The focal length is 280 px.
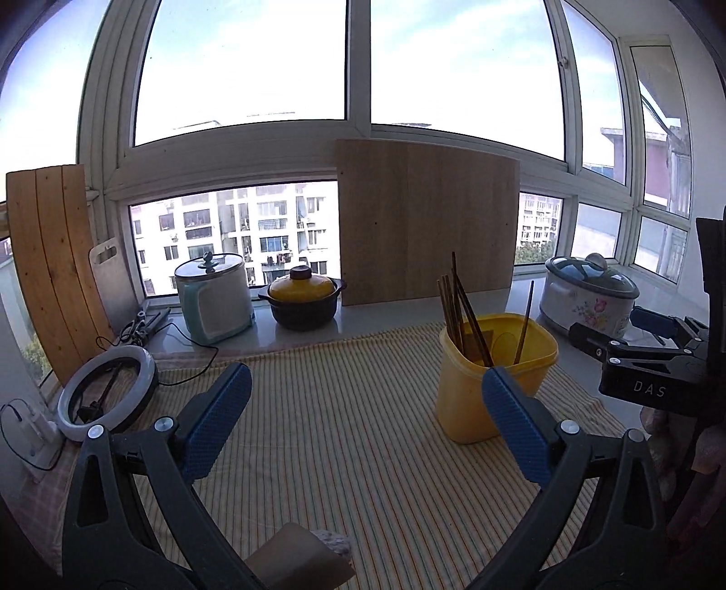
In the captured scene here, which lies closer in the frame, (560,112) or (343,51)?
(343,51)

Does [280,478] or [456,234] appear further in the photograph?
[456,234]

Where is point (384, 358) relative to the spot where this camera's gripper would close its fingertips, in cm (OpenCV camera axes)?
(3.8, 9.6, 36.8)

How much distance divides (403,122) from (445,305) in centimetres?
60.5

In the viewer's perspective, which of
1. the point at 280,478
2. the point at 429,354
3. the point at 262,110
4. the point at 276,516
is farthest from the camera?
the point at 262,110

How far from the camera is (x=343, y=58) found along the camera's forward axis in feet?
1.793

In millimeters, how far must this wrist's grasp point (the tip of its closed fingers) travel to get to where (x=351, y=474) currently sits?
239

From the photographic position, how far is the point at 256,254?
0.721 m

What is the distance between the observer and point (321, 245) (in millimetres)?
757

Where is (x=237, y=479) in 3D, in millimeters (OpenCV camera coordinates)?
(-153, 231, 252)

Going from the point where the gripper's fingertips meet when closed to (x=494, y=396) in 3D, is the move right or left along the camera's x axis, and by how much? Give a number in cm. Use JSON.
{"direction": "right", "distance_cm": 5.1}

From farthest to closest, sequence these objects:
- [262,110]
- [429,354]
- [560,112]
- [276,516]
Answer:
[560,112]
[262,110]
[429,354]
[276,516]

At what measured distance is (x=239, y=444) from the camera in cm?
30.4

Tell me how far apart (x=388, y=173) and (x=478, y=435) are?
574 mm

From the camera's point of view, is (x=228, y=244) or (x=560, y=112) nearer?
(x=228, y=244)

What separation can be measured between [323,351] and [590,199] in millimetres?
1265

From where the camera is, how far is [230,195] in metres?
0.644

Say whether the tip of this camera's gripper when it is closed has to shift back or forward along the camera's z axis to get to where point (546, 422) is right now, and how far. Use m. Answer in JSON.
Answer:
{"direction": "back", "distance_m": 0.064}

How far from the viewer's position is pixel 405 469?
28.2 centimetres

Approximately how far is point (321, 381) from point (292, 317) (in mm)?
178

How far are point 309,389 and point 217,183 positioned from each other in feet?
1.715

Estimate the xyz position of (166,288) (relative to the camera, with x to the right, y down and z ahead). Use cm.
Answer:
(-58.4, 0.7, 67.8)

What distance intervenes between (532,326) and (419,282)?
422 millimetres

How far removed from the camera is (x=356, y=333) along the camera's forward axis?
1.934ft

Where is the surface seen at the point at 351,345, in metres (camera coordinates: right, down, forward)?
(-0.024, 0.114, 0.533)

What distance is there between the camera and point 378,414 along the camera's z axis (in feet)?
1.222

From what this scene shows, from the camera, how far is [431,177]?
2.163ft
